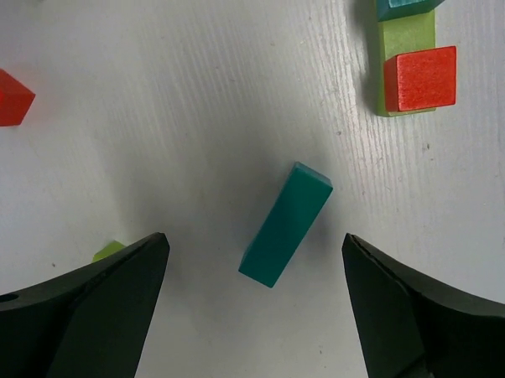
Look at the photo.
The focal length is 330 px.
[request] Which half of the photo should I crop off to keep the teal cube at (x=399, y=12), left or right? Format: JSON
[reply] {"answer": "left"}
[request] Pushing the red cube at (x=420, y=79) over toward the teal bar at (x=306, y=190): left or right, camera view? Format: JSON
[reply] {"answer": "left"}
[request] From the viewpoint of someone standing in front of the camera but facing toward the lens, on which side, left or right, does the teal cube at (x=399, y=12) sit relative to the teal bar at (x=306, y=190)? Format: JSON
[reply] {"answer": "left"}
[request] If only the red cube at (x=420, y=79) can be moved, which way, left or right, should it go in the camera image to line up with the gripper? Format: JSON
[reply] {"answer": "left"}
